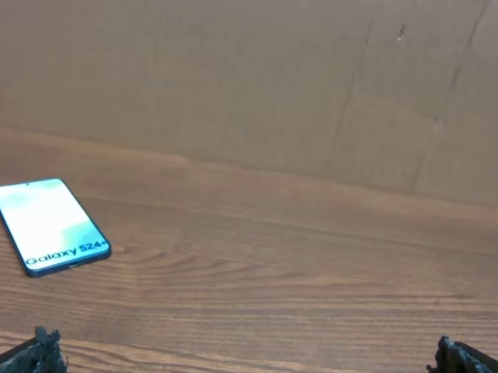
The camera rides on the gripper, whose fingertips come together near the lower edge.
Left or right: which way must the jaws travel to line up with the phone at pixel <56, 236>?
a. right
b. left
b
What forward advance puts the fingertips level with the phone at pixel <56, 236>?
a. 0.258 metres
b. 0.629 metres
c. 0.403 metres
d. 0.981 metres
a
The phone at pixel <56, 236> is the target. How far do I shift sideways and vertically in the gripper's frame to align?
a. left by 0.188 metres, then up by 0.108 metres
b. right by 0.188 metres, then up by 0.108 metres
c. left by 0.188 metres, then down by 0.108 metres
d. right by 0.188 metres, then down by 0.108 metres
c
